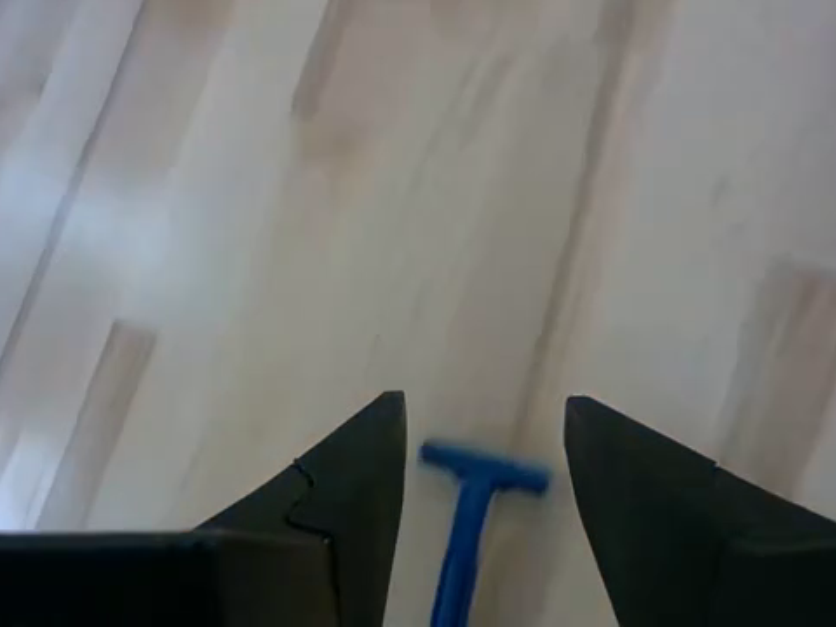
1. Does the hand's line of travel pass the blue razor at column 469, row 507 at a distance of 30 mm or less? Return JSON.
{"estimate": false}
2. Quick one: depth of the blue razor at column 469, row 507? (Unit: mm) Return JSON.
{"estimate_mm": 170}
